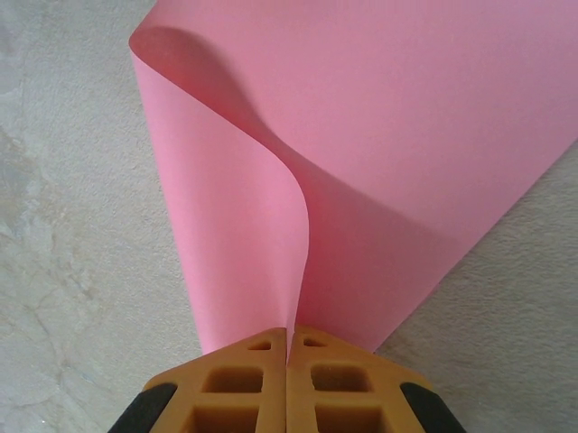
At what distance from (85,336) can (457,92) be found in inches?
6.19

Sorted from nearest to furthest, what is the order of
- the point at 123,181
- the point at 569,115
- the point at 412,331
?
the point at 569,115 < the point at 412,331 < the point at 123,181

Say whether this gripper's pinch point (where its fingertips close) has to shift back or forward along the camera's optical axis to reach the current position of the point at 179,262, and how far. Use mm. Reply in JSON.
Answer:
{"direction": "forward", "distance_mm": 19}

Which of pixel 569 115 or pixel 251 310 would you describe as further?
pixel 251 310

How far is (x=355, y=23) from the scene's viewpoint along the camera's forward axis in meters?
0.07

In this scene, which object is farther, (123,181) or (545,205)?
(123,181)

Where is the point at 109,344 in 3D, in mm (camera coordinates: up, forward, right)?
(-51, 138, -69)

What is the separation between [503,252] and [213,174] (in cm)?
7.1

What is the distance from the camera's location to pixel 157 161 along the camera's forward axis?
108 mm

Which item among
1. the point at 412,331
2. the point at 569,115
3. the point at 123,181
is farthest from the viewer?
the point at 123,181

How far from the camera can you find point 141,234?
0.388ft

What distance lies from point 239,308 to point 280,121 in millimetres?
54

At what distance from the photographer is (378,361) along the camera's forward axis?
7.1cm

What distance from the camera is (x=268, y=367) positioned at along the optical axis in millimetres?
70

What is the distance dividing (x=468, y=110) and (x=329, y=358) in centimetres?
5.6

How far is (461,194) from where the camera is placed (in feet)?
0.23

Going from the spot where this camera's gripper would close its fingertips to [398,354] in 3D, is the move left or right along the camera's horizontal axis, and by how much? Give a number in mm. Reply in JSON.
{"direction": "right", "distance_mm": 26}

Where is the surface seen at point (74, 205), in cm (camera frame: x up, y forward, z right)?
(0.3, 13.2, -7.9)

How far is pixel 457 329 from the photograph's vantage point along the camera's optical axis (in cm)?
7.8

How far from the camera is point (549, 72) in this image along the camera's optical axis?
0.202ft

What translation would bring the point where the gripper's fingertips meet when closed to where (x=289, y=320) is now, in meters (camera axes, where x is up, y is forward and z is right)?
(0.005, 0.002, 0.000)

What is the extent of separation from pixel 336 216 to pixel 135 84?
0.242 feet

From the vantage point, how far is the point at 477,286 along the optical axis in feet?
0.24

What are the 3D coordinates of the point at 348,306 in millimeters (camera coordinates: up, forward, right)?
(-22, 87, 15)

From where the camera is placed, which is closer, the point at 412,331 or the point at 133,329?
the point at 412,331

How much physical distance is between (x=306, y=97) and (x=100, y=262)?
9.9cm

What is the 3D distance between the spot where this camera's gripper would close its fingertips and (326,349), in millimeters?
19
